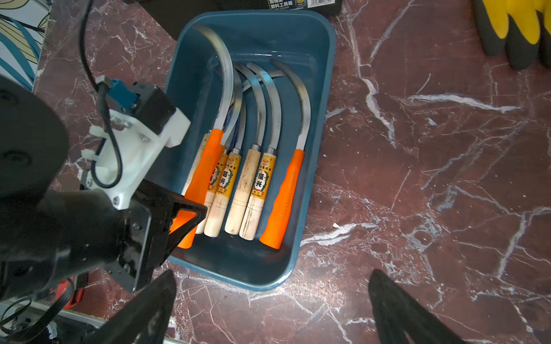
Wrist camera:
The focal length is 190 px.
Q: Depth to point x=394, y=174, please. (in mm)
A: approx. 282 mm
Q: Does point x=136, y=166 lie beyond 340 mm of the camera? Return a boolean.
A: false
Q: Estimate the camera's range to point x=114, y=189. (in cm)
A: approx. 14.6 cm
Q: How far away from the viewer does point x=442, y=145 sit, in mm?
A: approx. 273 mm
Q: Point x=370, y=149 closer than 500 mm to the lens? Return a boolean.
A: true
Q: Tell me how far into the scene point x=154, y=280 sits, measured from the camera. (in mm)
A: approx. 83 mm
